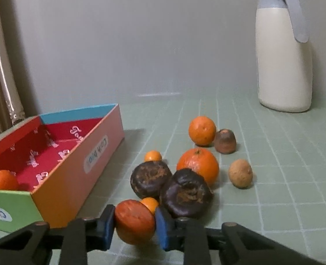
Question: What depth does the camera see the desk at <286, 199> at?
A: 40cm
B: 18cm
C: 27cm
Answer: B

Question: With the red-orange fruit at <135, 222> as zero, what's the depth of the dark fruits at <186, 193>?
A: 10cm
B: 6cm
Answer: B

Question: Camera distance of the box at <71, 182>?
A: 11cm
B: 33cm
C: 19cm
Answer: C

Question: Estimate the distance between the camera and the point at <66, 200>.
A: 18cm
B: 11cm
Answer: A

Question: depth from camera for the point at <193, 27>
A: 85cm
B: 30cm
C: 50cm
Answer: C

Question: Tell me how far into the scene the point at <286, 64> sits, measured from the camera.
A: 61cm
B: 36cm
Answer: B

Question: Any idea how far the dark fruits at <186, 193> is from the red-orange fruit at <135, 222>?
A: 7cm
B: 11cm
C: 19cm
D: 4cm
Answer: A

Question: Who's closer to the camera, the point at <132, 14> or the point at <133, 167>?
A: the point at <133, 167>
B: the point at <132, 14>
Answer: A

